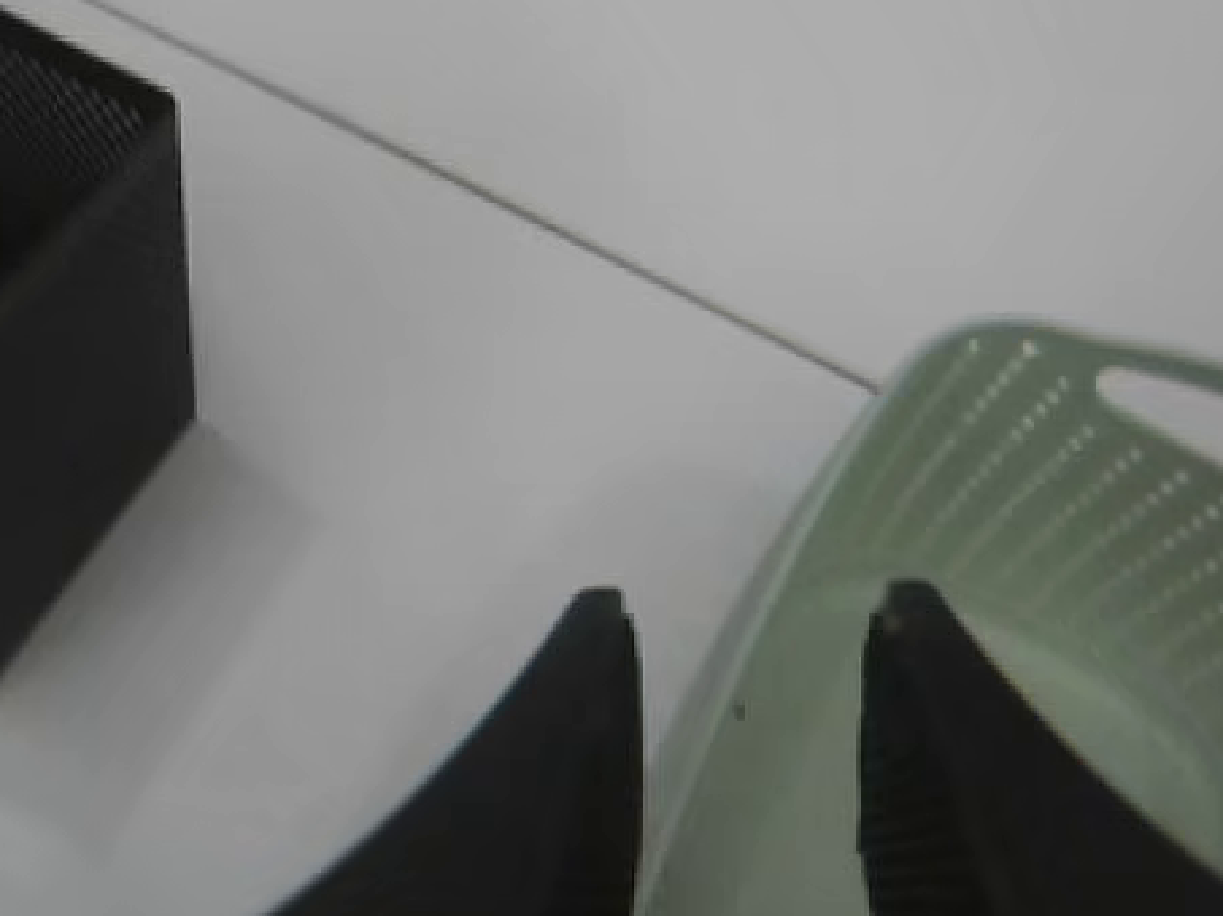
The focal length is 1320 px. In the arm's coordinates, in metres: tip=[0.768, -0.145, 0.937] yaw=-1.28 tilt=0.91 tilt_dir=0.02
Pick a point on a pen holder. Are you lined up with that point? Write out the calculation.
Pen holder: pixel (25, 347)
Where the gripper would land if lowered straight down: (469, 813)
Offset right in the picture ≈ -0.077 m
Offset up in the picture ≈ 0.052 m
Picture right, in the arm's axes = (cos(yaw), sin(yaw)) = (cos(-1.28), sin(-1.28)) = (0.287, -0.958)
Picture up, in the arm's axes = (-sin(yaw), cos(yaw)) = (0.958, 0.287)
Move = offset right · picture right + offset up · picture up = -0.077 · (0.287, -0.958) + 0.052 · (0.958, 0.287) = (0.028, 0.089) m
Goal = tip + move = (0.768, -0.145) + (0.028, 0.089) = (0.796, -0.056) m
Length of the move = √(0.028² + 0.089²) = 0.093 m
Lined up (within 0.02 m)? 0.093 ≥ 0.02, so no
